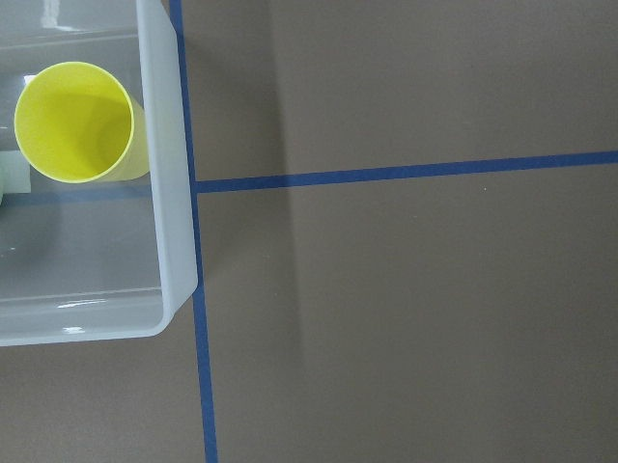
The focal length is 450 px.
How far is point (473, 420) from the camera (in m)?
0.370
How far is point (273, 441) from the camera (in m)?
0.370
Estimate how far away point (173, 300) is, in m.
0.279
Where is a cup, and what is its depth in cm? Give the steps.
Pixel: (74, 123)
Edge pixels: (75, 62), (84, 182)
Apparent size = √((84 − 75)² + (182 − 62)²) = 120 px
Physical size ≈ 8.1 cm
Distance = focal length × physical size ÷ apparent size = 450 × 8.1 ÷ 120 = 30.4 cm
